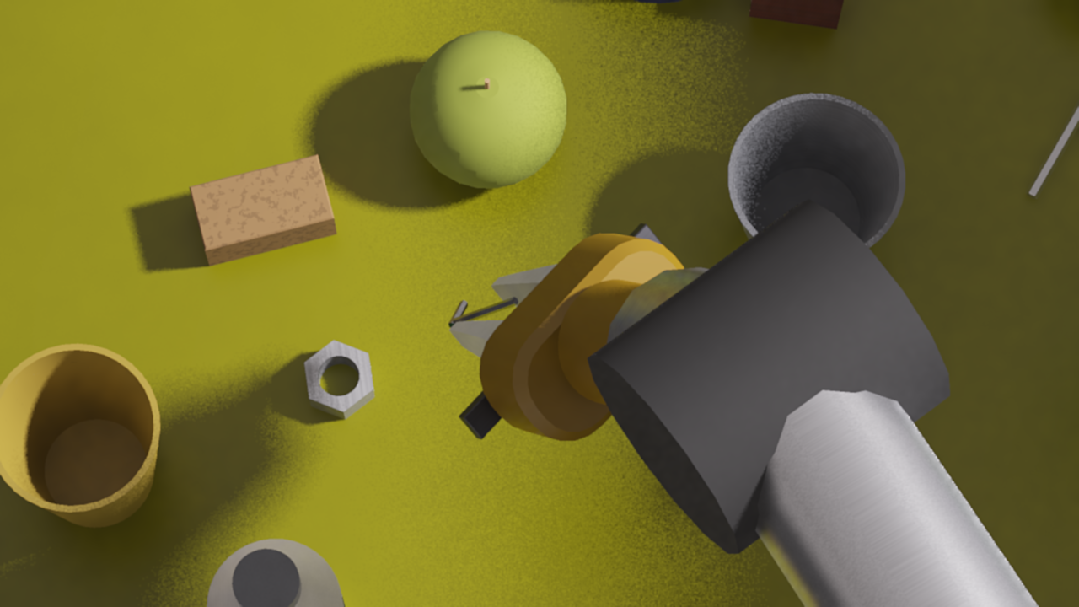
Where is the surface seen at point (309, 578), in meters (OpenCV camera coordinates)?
(-0.104, 0.124, 1.689)

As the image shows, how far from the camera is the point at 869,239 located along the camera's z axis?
5.955ft

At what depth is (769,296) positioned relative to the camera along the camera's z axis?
150.7cm

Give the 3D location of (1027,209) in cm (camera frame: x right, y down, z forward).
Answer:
(24.7, -4.8, 189.9)

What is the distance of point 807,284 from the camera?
4.937 ft

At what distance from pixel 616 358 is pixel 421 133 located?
0.370 meters

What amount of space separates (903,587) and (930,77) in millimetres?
511

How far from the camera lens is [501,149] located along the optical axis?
1.842m

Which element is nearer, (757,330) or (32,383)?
(757,330)

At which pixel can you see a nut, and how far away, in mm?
[332, 358], 1865 mm

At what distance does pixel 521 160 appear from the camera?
1.850 meters

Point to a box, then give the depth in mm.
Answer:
(263, 210), 1866 mm

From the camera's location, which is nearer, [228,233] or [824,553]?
[824,553]

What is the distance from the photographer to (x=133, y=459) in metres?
1.861

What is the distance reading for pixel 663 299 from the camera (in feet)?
5.141

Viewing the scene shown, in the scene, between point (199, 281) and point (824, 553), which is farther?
point (199, 281)

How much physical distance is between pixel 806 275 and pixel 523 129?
0.361 m

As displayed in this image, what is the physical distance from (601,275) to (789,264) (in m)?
0.164

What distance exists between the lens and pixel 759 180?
74.27 inches
